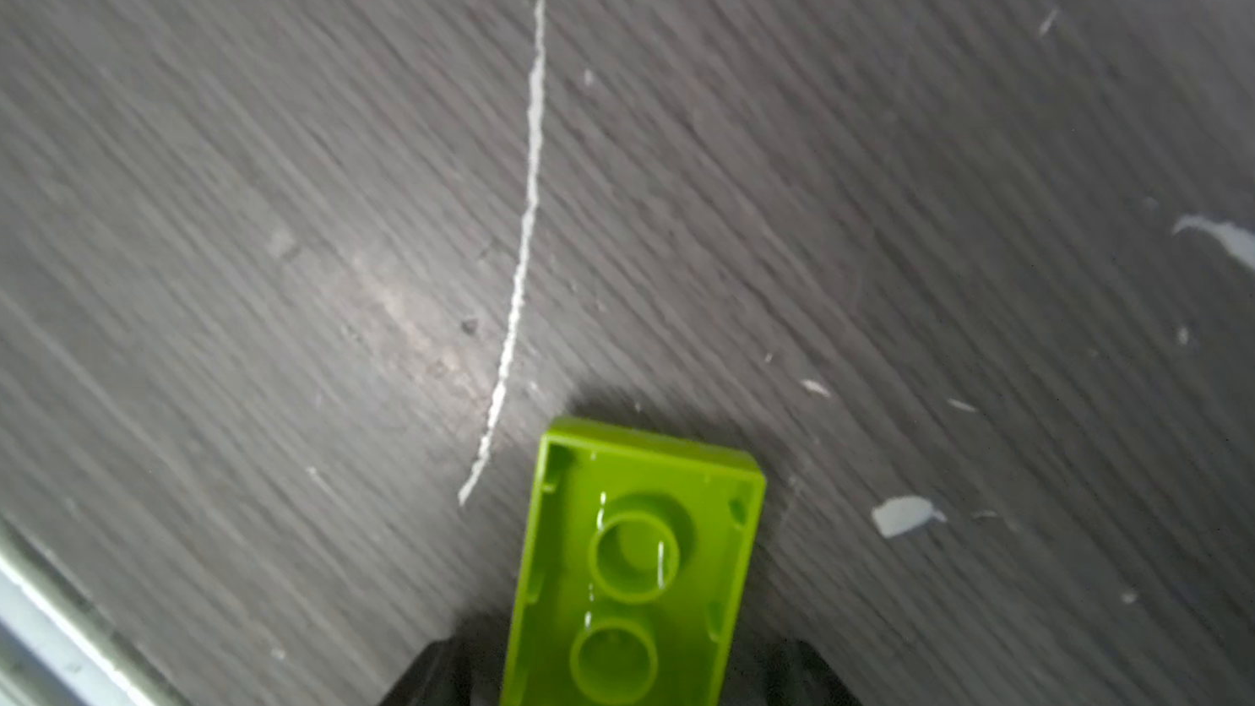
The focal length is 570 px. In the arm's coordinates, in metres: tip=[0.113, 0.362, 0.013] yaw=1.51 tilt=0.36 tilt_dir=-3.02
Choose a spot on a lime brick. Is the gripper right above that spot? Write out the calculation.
Lime brick: pixel (638, 560)
Where the gripper would land: (632, 667)
Gap right in the image ≈ 0.001 m
Gap up in the image ≈ 0.021 m
Image right, in the arm's axes = (cos(yaw), sin(yaw)) = (cos(1.51), sin(1.51)) = (0.061, 0.998)
Image up, in the arm's axes = (-sin(yaw), cos(yaw)) = (-0.998, 0.061)
Move = gap right · image right + gap up · image up = 0.001 · (0.061, 0.998) + 0.021 · (-0.998, 0.061) = (-0.021, 0.002) m
New position = tip + move = (0.113, 0.362) + (-0.021, 0.002) = (0.092, 0.364) m
Distance to move = √((-0.021)² + 0.002²) = 0.021 m
Lined up (within 0.02 m)? 0.021 ≥ 0.02, so no
